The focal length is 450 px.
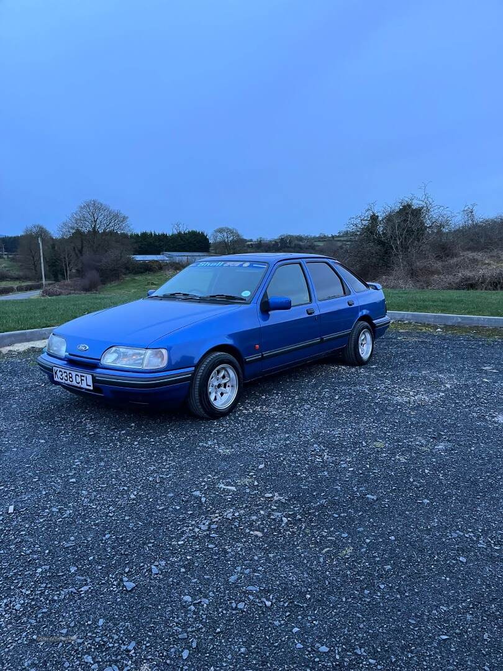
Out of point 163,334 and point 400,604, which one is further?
point 163,334

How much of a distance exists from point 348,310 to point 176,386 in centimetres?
297

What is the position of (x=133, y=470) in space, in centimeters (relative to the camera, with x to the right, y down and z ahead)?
(-86, 98, 329)

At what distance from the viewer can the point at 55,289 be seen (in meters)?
39.5

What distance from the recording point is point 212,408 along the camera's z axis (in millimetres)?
4148

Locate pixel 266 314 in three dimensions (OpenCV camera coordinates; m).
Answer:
(0.16, -0.22, 4.76)

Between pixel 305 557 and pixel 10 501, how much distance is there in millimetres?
1908

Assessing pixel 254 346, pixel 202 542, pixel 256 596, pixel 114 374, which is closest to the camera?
pixel 256 596

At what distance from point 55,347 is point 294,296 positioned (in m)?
2.63

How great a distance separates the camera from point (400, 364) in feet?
20.6

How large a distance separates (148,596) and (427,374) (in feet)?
15.2

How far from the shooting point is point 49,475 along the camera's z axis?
320cm

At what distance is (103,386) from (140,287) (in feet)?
92.7

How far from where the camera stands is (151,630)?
74.8 inches

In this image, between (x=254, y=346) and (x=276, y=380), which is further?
(x=276, y=380)

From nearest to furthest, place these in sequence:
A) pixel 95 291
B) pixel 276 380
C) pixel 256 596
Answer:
pixel 256 596, pixel 276 380, pixel 95 291

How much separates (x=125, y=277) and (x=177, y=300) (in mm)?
42328

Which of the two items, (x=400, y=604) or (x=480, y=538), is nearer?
(x=400, y=604)

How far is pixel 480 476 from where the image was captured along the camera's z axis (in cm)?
318

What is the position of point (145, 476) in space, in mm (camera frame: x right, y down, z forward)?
(-749, 999, 3184)

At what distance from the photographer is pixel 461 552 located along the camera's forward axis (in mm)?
2393

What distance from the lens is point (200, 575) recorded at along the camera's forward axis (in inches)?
87.7

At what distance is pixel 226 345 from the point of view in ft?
14.1
